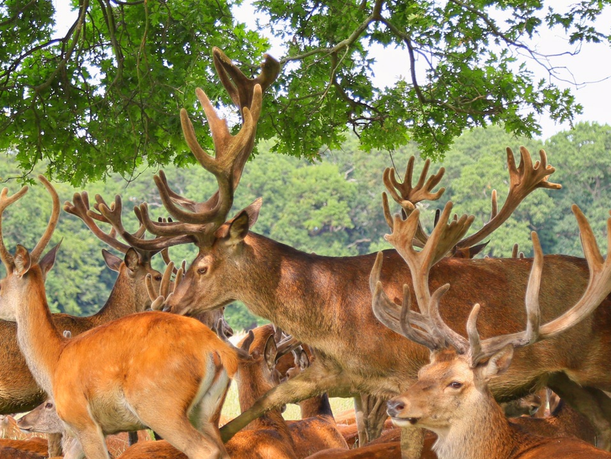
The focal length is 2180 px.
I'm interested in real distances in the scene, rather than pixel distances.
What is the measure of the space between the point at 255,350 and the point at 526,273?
3.90 meters

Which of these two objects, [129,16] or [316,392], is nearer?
[316,392]

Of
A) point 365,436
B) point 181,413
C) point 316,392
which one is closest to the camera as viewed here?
point 181,413

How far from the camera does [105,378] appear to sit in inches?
387

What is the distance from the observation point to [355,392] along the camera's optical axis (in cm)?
1253

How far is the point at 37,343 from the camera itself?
35.0 feet

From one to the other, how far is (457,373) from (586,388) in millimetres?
2965

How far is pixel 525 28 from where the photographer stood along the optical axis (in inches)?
849

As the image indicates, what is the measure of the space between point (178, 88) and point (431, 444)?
30.4 ft

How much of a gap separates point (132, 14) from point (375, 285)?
456 inches

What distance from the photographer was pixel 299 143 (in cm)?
2181

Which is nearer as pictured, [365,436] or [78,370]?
[78,370]

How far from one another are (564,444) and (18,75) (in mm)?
12280

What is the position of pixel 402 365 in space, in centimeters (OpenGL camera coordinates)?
(53, -74, -1193)

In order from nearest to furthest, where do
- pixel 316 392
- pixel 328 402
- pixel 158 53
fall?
pixel 316 392 → pixel 328 402 → pixel 158 53

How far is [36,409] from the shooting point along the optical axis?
13.8 metres

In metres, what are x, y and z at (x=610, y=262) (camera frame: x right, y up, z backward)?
(1.41, -0.15, -10.13)

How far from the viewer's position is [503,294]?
12180 mm

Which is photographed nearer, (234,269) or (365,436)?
(234,269)

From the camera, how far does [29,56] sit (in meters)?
20.9

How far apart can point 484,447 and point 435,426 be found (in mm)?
236

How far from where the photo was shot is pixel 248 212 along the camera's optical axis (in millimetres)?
12441

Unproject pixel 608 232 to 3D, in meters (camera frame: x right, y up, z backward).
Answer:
(1.36, -0.01, -9.87)
